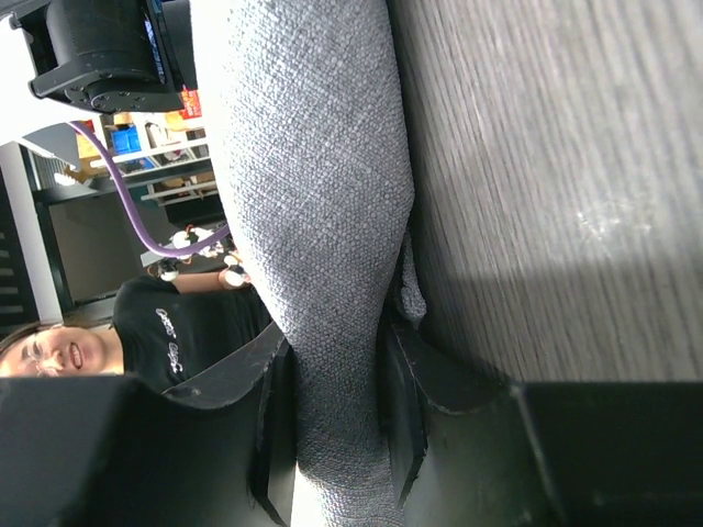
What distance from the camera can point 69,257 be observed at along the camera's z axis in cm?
344.3

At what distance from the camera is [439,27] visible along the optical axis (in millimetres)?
75

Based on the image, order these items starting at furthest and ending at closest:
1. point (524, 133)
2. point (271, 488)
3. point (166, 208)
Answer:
1. point (166, 208)
2. point (271, 488)
3. point (524, 133)

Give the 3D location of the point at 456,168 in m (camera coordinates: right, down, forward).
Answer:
(0.020, -0.018, 0.083)

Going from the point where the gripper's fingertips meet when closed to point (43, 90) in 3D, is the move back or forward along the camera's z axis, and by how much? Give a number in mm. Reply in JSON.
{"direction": "forward", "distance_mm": 135}

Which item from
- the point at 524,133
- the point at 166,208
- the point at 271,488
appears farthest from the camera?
the point at 166,208

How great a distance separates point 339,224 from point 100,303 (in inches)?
156.37

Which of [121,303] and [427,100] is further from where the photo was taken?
[121,303]

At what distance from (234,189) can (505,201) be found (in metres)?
0.060

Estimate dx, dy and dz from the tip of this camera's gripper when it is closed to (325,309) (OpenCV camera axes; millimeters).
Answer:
(-4, -7, -43)

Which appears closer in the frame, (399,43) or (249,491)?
(249,491)

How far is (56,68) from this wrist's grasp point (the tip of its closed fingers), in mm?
275

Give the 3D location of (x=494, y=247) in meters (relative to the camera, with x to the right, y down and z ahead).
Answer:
(0.025, -0.003, 0.076)

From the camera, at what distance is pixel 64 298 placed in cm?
334.4

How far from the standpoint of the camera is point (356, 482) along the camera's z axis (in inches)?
4.76

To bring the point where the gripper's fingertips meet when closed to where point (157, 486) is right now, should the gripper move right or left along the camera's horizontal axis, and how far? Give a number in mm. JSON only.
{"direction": "left", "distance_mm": 18}

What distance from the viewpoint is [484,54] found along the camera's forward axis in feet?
0.211

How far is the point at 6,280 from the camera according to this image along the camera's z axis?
3.101m

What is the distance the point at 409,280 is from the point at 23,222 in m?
3.984

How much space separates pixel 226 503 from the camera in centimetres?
6.6

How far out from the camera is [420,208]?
0.350 feet

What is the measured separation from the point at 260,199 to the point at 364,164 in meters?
0.025

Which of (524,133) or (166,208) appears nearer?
(524,133)

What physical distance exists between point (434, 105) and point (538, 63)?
0.032m

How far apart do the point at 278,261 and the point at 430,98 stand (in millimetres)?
49

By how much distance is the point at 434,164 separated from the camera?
9.2 centimetres

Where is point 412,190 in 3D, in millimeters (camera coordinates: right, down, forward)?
(15, -18, 106)
